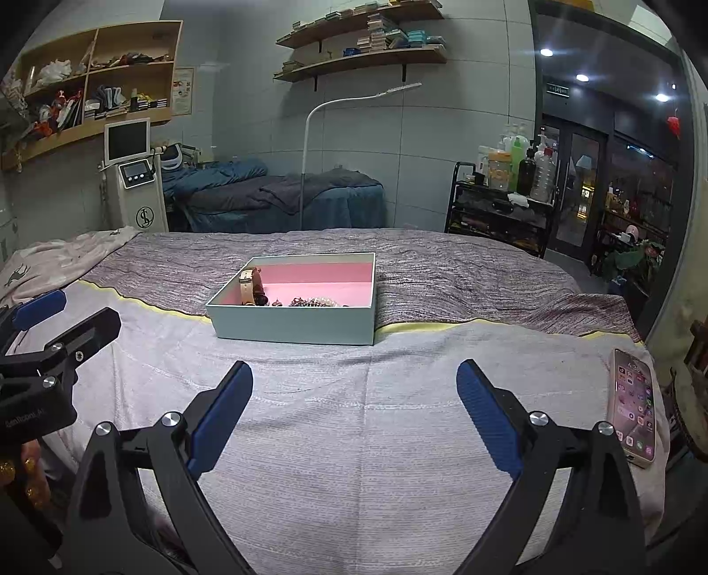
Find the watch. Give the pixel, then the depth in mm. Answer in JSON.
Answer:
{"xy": [248, 288], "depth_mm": 350}

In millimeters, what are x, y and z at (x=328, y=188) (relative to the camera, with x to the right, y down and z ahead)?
(-110, -426, 1135)

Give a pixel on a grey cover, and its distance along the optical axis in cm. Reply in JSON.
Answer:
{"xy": [354, 442], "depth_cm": 18.4}

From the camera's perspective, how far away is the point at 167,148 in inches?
75.40

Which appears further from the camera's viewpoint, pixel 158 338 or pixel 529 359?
pixel 158 338

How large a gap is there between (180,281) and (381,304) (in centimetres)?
39.6

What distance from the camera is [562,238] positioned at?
255.0 centimetres

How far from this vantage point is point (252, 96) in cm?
193.9

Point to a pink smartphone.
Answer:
[633, 412]

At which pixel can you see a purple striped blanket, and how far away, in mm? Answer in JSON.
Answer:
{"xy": [443, 270], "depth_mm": 461}

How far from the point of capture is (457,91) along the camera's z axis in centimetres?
108.1

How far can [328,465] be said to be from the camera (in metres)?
0.167

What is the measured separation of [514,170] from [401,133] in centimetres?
83.4

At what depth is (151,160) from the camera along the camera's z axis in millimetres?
1284

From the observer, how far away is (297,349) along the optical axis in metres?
0.293

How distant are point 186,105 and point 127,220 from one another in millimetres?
1878

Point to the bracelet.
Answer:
[310,302]

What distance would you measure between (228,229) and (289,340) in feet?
4.202

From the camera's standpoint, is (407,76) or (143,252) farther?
(407,76)

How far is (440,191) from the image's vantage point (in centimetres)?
139.1

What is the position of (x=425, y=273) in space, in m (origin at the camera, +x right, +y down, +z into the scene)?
(0.121, -0.021, 0.449)

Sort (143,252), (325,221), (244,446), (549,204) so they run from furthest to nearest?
(325,221)
(549,204)
(143,252)
(244,446)
